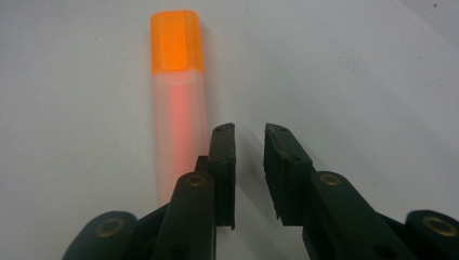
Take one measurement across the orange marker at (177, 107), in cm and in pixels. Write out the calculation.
Real size ≈ 2.5 cm
Opposite edges: (154, 108), (205, 106)
Apparent size = √((205 - 154)² + (108 - 106)²) = 51 px
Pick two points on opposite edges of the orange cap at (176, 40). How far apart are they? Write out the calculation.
Real size ≈ 2.5 cm
Opposite edges: (151, 43), (199, 39)
Apparent size = √((199 - 151)² + (43 - 39)²) = 48 px
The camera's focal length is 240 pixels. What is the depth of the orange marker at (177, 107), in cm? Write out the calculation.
Distance = focal length × real size / apparent size = 240 × 2.5 / 51 = 11.8 cm
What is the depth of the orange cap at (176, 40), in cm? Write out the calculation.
Distance = focal length × real size / apparent size = 240 × 2.5 / 48 = 12.5 cm
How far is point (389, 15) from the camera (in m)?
0.14
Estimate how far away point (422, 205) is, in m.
0.12
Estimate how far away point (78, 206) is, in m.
0.12
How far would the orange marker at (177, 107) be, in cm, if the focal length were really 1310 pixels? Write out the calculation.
Distance = focal length × real size / apparent size = 1310 × 2.5 / 51 = 64.2 cm
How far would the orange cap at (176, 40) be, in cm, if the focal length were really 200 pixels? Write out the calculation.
Distance = focal length × real size / apparent size = 200 × 2.5 / 48 = 10.4 cm
